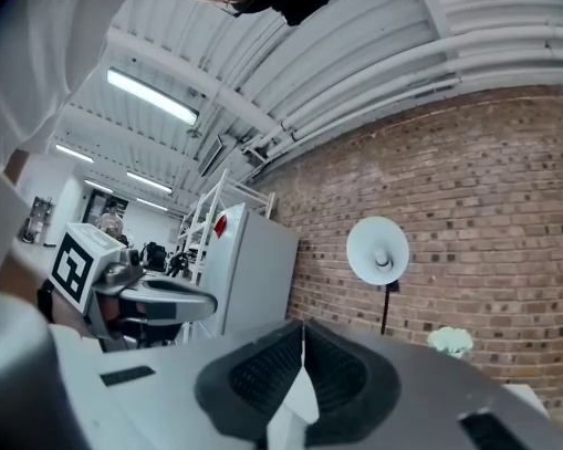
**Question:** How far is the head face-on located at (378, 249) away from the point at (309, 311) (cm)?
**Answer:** I'd say 93.7 cm.

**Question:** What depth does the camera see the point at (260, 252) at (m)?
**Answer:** Close to 1.091 m.

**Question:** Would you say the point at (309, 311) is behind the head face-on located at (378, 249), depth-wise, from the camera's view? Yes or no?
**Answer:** yes

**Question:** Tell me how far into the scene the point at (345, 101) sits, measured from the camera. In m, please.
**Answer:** The camera is 1.201 m from the point at (345, 101).

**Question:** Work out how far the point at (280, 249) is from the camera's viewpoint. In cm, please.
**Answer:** I'd say 119.9 cm.

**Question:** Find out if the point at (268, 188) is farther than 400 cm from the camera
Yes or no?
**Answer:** no

